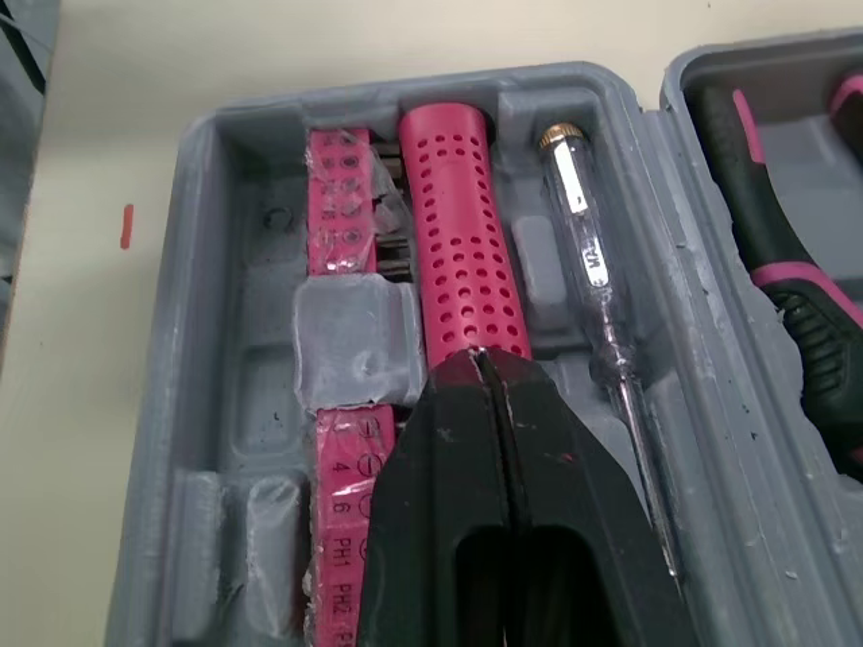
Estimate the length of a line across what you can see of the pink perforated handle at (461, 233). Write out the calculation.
Physical size ≈ 2.0 cm
Edge pixels: (416, 239), (502, 229)
Size in the image = √((502 - 416)² + (239 - 229)²) = 87 px
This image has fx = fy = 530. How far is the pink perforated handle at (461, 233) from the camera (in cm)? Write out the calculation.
Distance = focal length × physical size / size in the image = 530 × 2.0 / 87 = 12.2 cm
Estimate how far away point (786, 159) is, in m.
0.139
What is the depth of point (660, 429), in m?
0.105
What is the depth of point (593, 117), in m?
0.137
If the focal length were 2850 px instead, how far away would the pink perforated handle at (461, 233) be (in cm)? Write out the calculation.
Distance = focal length × physical size / size in the image = 2850 × 2.0 / 87 = 65.5 cm
